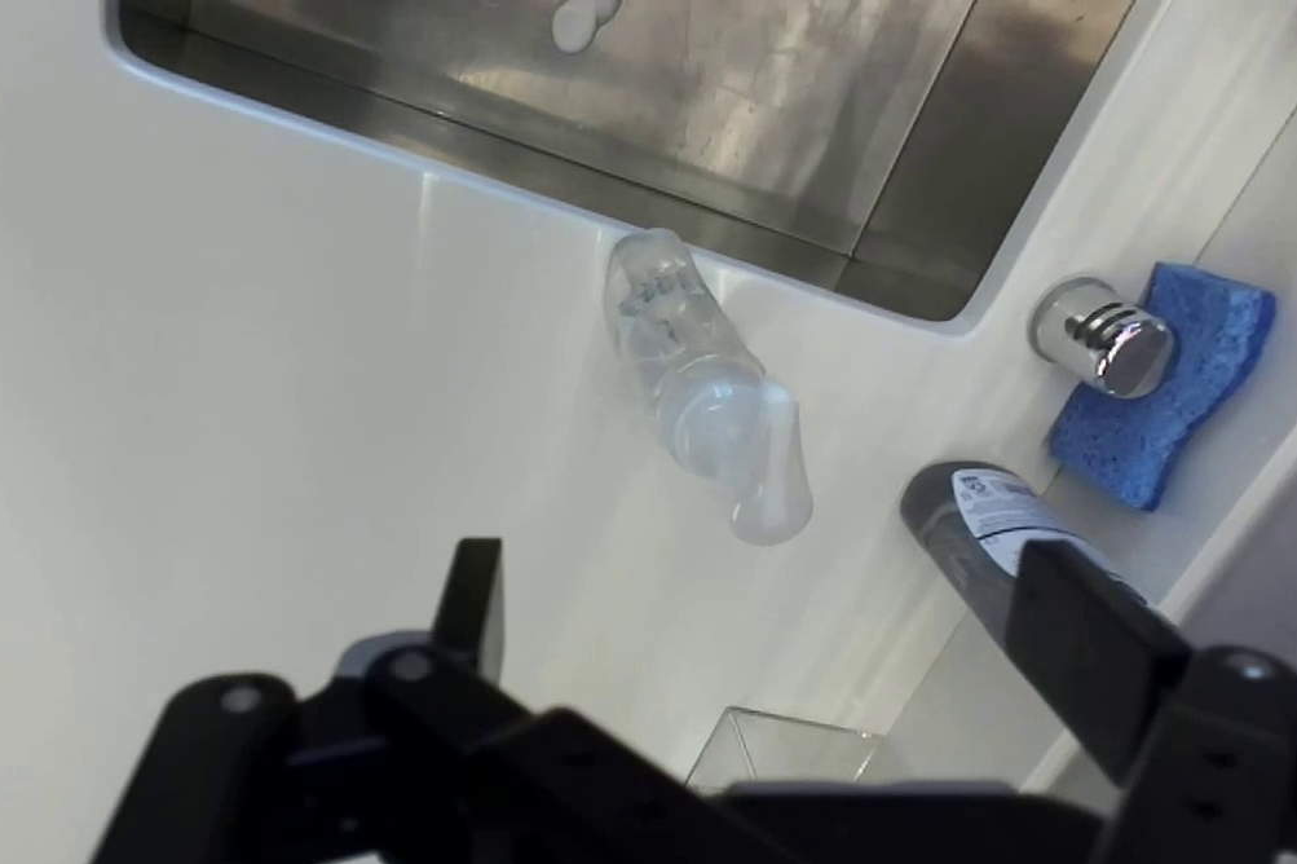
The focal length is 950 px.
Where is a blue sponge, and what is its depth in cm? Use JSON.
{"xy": [1205, 362], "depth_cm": 42.4}
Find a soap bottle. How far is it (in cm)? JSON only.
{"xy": [979, 543], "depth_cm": 44.5}
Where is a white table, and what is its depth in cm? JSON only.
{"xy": [133, 427], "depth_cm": 44.8}
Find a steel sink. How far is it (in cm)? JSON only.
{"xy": [779, 104], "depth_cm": 57.4}
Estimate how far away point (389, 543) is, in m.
0.495
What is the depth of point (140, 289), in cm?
41.7
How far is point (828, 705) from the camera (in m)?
0.588
